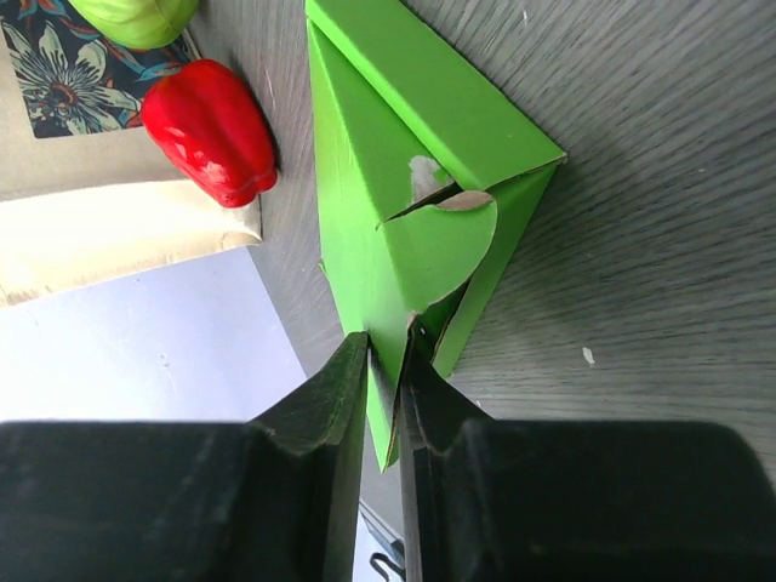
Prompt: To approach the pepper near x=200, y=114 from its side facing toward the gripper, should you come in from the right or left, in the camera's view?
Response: right

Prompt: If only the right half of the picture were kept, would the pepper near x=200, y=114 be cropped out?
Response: yes

